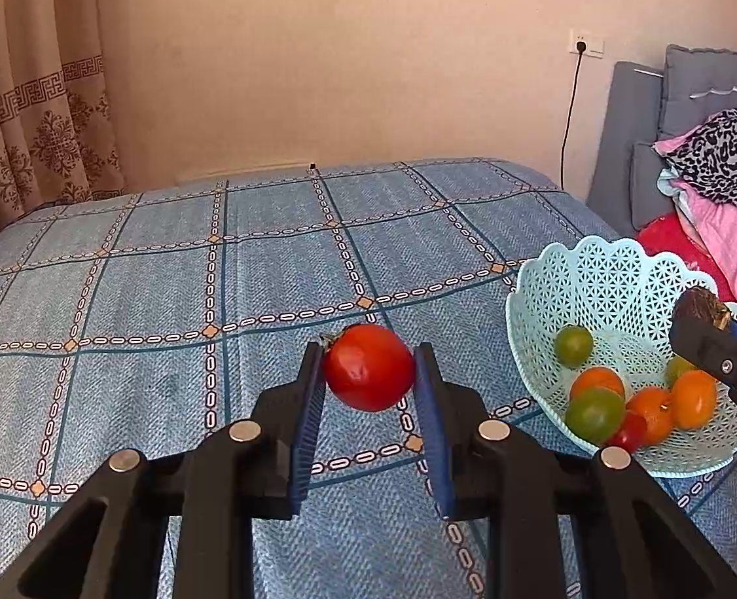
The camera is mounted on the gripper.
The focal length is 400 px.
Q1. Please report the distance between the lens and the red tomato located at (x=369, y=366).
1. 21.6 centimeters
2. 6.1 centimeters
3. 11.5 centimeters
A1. 3

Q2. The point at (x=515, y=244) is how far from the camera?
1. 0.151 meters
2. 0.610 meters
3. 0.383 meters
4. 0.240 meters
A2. 3

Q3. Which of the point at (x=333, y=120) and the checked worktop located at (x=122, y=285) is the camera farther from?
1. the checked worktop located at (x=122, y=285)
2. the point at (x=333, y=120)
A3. 2

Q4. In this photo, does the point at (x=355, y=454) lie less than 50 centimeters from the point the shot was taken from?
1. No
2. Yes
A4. 2

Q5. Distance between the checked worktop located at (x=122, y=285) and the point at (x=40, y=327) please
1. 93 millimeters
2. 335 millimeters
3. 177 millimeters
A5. 1

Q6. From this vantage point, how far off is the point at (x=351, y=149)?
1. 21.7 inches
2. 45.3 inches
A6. 2

